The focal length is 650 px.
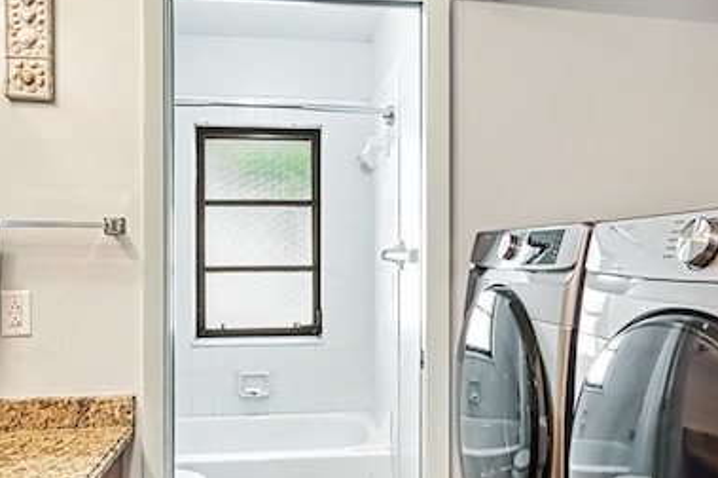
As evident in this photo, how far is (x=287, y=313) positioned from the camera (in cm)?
383

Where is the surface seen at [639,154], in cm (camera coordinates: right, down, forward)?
(87, -26, 203)

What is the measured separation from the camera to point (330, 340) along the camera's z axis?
3796 millimetres

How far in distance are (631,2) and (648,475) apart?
162cm

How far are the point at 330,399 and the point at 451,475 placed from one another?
6.21 feet

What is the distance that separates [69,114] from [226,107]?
6.23ft

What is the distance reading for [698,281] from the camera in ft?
2.92

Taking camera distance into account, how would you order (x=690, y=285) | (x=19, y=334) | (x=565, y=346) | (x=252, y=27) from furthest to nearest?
(x=252, y=27)
(x=19, y=334)
(x=565, y=346)
(x=690, y=285)

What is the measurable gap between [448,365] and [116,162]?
1.13 meters

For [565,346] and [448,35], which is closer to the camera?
[565,346]

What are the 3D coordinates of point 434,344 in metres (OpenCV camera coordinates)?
(0.23, 0.32, 1.94)

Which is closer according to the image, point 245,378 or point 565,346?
point 565,346

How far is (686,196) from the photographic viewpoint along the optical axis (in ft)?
6.68

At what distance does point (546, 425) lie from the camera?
1.26m

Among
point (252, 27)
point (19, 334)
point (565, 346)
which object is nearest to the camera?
point (565, 346)

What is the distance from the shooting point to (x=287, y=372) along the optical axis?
12.3ft

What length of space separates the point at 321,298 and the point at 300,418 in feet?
2.28

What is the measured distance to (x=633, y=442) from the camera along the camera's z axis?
0.95 meters

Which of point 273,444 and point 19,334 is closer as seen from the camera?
point 19,334

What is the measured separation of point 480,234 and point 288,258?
219 centimetres

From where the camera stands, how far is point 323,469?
117 inches

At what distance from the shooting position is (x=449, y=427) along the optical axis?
193 centimetres

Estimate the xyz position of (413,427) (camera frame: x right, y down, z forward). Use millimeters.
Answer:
(221, 759, 2592)
